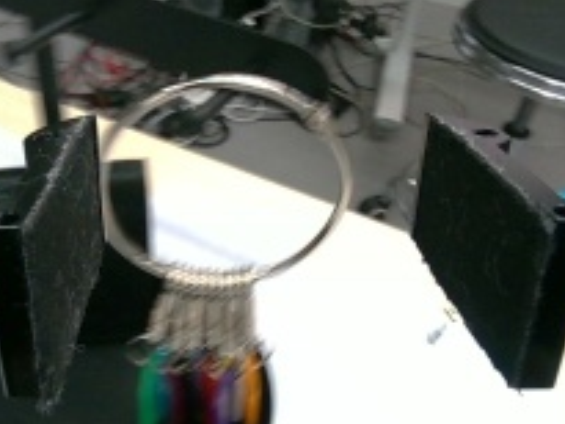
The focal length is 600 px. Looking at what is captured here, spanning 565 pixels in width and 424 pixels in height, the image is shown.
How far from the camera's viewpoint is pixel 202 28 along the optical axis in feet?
0.618

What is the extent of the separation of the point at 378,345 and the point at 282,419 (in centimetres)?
7.2

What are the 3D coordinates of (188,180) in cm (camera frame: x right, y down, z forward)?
(-7.0, -2.3, 43.7)

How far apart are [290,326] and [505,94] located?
167.9 centimetres

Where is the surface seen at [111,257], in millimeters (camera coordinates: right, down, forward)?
(-84, 22, 285)

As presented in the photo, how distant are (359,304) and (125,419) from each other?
148mm

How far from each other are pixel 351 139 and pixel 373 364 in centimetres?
128.7

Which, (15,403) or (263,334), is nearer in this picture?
(15,403)

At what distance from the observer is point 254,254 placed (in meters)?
0.390

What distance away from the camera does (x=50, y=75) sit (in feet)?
0.787

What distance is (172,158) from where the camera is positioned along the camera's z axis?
0.452m

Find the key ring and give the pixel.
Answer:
(227, 177)

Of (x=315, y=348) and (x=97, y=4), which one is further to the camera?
(x=315, y=348)

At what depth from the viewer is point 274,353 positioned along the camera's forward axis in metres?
0.325

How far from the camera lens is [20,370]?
0.252 ft

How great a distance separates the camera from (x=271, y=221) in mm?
415

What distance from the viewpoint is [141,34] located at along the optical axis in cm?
19.7

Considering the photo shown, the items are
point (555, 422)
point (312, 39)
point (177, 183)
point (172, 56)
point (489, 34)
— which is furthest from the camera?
point (312, 39)
